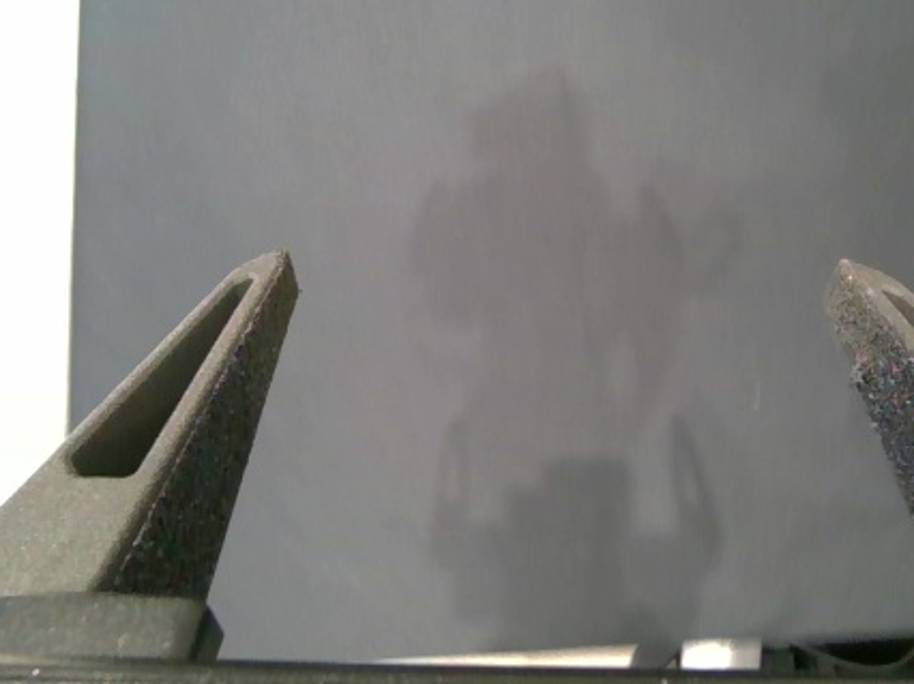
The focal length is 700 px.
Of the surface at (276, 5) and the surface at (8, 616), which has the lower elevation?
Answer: the surface at (276, 5)
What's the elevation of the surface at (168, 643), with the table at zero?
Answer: 28.8 centimeters
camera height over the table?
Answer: 35.1 centimeters
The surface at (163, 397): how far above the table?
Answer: 26.3 centimeters
